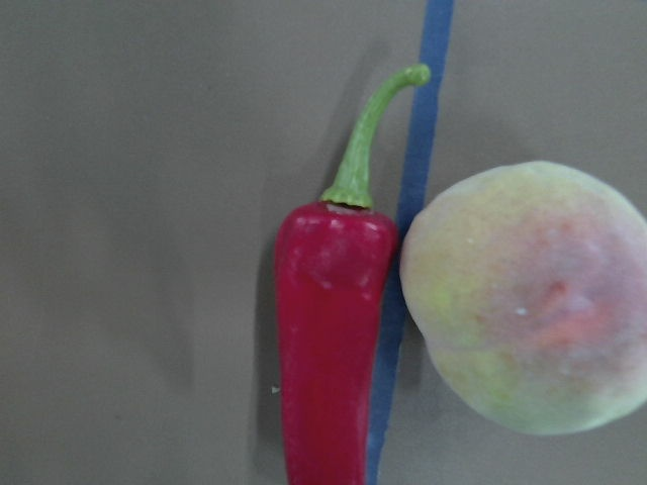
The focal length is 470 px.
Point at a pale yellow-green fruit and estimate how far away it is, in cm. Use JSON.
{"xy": [524, 263], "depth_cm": 11.8}
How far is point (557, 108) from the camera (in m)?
0.173
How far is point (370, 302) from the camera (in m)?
0.150
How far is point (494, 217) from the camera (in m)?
0.125
